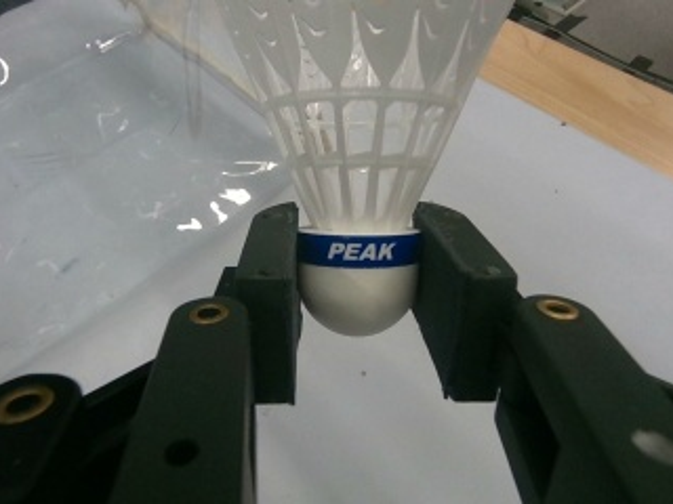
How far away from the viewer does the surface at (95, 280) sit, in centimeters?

I'd say 24.1 cm.

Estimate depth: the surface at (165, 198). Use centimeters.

26.8 cm.

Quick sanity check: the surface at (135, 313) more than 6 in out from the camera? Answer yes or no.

Yes.

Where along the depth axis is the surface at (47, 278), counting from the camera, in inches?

I'd say 9.6 in.

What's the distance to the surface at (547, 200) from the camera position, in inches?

Around 10.2 in.

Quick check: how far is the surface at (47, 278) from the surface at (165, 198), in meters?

About 0.077 m apart.

